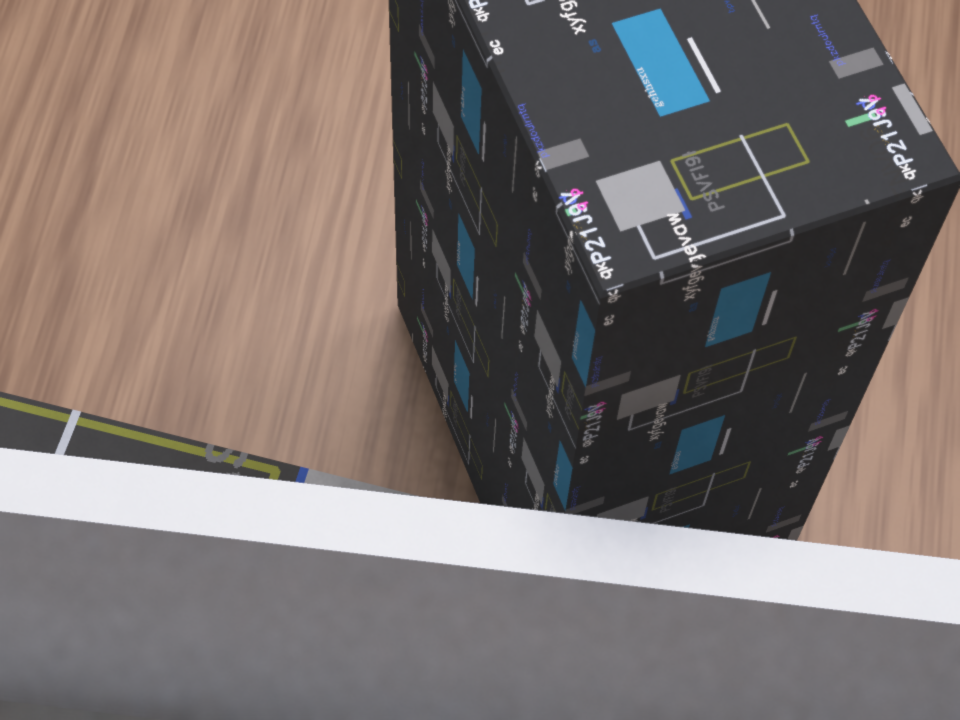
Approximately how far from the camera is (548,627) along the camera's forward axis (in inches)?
13.42

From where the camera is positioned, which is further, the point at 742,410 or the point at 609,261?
the point at 742,410

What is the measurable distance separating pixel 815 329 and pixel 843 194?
4.0cm

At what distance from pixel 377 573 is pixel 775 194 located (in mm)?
96

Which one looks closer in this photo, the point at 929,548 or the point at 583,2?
the point at 583,2

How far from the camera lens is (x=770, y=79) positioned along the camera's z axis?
0.309 metres

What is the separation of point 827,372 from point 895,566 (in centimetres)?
4.6

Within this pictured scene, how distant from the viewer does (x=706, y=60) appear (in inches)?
12.21

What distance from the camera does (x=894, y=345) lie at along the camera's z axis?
0.479m

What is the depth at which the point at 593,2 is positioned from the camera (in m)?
0.315

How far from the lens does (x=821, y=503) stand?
458mm

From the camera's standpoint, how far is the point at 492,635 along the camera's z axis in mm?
348

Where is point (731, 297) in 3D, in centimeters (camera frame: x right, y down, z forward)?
(4.1, -1.0, 30.7)

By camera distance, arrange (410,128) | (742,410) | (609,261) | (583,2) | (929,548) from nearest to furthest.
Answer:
1. (609,261)
2. (583,2)
3. (742,410)
4. (410,128)
5. (929,548)

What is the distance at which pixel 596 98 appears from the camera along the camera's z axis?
30.6 cm

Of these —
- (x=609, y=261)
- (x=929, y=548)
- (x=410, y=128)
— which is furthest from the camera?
(x=929, y=548)

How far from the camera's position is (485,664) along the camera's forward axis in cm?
36.4

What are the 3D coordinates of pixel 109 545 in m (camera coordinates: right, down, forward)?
(-0.066, 0.033, 0.330)

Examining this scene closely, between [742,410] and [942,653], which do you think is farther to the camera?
[742,410]

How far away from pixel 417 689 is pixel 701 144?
13.9 centimetres

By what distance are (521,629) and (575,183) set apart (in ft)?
0.297

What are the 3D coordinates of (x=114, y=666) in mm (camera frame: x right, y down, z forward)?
(-77, 65, 393)

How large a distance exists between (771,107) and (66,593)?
0.161m
